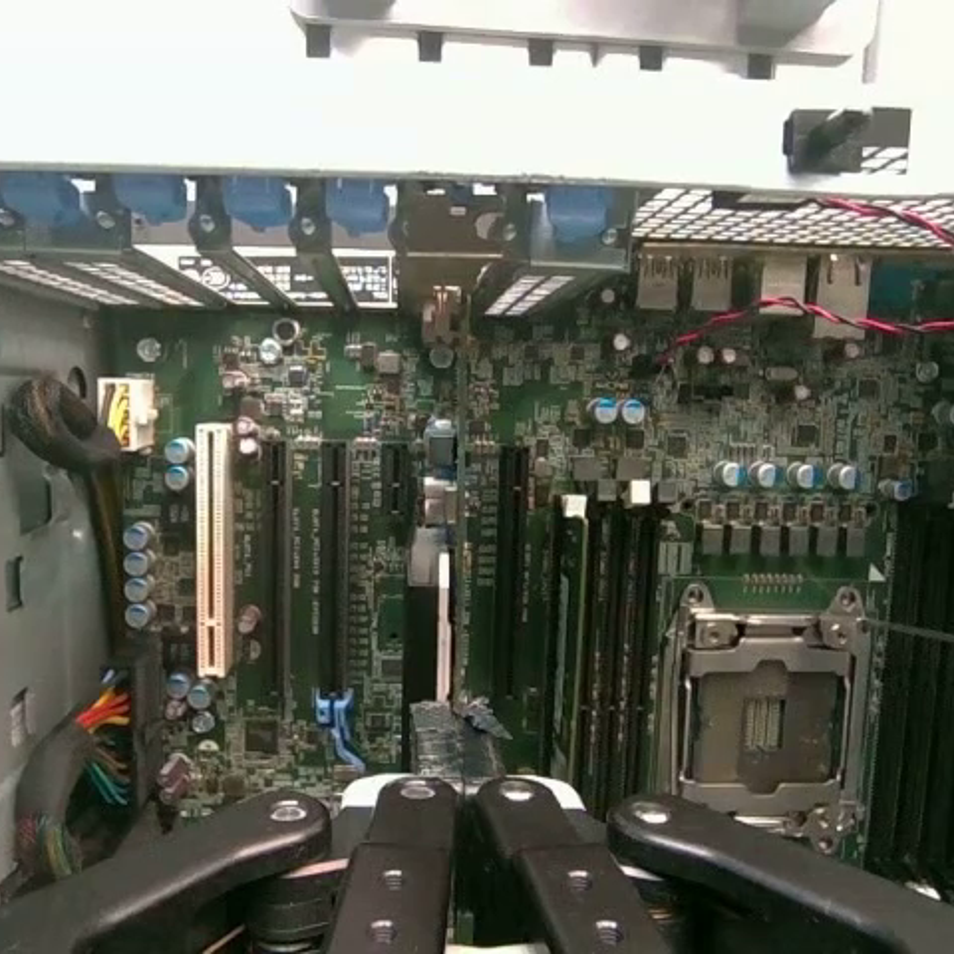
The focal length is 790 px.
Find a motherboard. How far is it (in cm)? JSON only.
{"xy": [579, 527], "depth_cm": 25.2}
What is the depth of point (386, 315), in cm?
26.8
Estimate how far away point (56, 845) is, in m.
0.213
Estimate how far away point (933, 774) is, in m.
0.287
